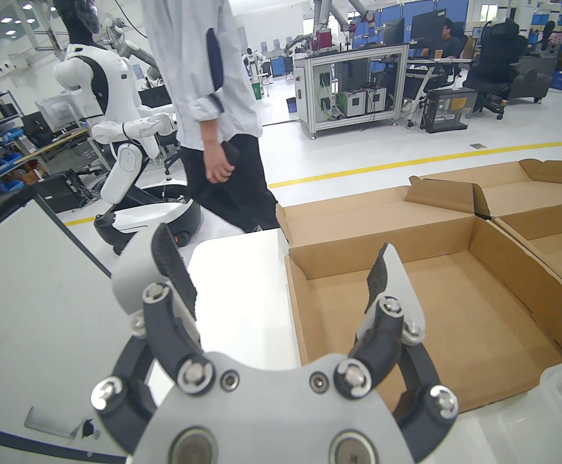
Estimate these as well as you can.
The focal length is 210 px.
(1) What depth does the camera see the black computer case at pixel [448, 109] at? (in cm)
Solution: ~241.2 cm
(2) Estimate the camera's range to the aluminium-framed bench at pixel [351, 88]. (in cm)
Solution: ~272.9 cm
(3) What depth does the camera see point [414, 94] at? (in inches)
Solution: ~100.7 in
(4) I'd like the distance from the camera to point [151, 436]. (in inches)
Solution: ~1.9 in
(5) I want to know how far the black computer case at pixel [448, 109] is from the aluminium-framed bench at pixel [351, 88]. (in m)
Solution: ~1.212 m
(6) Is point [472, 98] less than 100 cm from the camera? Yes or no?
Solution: no
